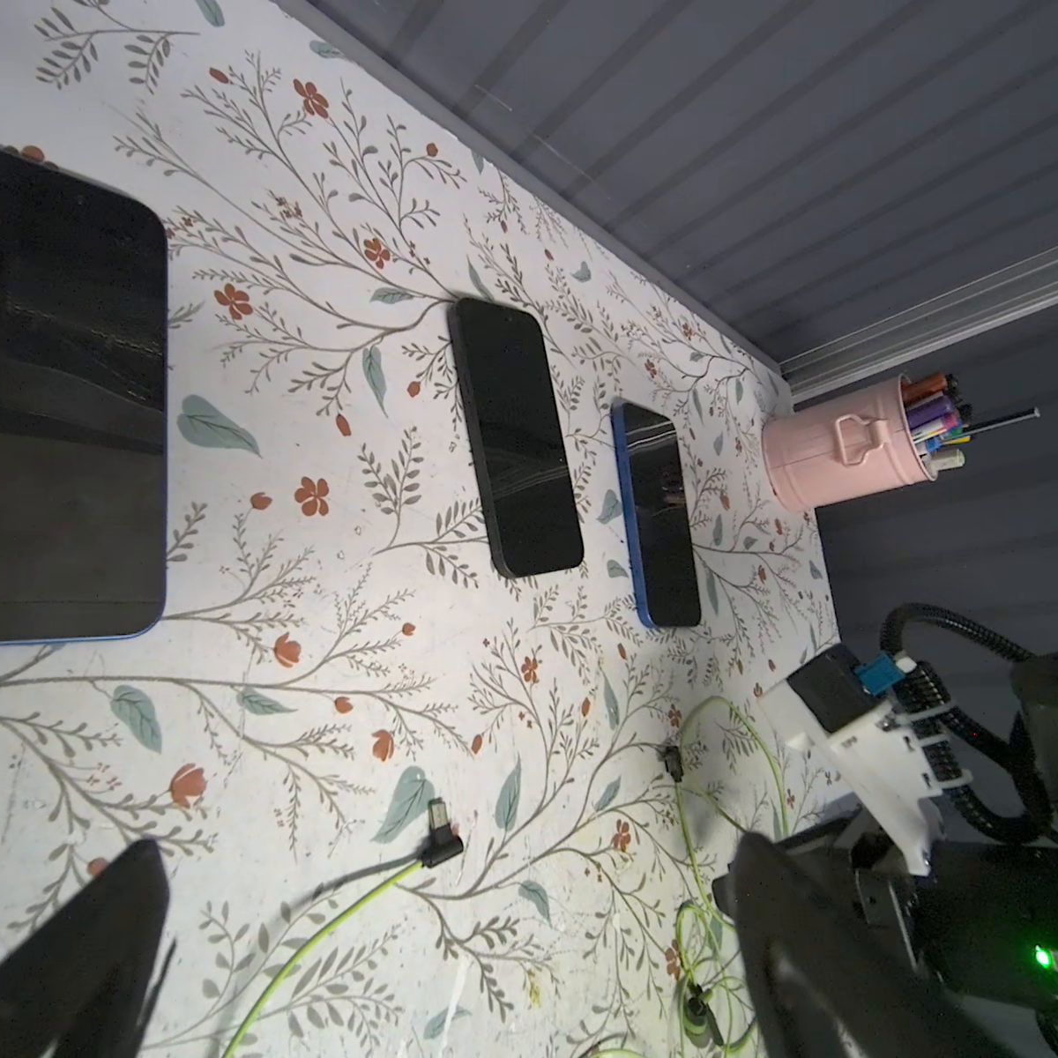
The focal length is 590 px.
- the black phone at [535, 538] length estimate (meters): 0.147
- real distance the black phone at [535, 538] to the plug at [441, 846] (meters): 0.152
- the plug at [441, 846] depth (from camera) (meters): 0.247
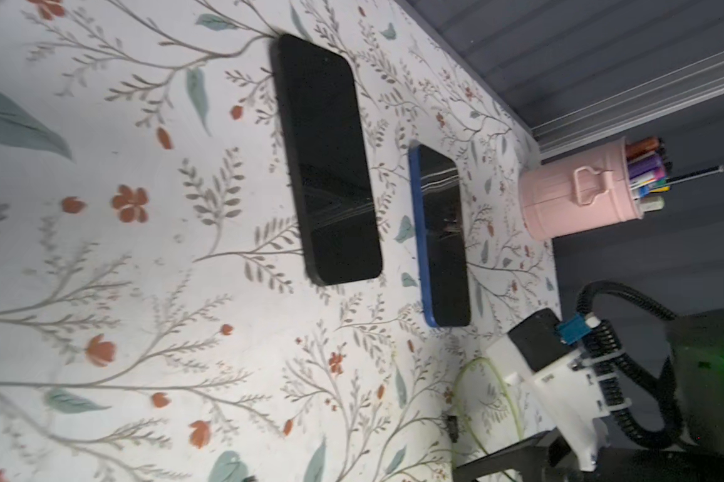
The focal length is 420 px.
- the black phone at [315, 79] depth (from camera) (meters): 0.274
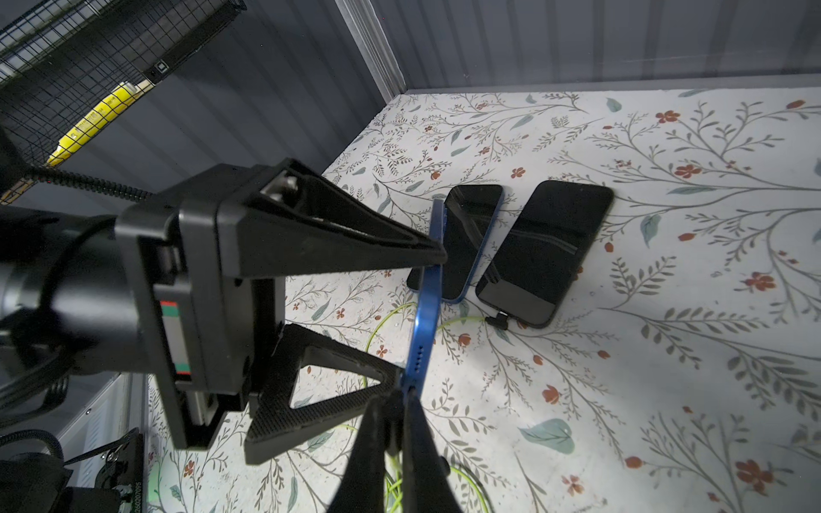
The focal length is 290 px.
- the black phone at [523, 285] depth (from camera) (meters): 0.261
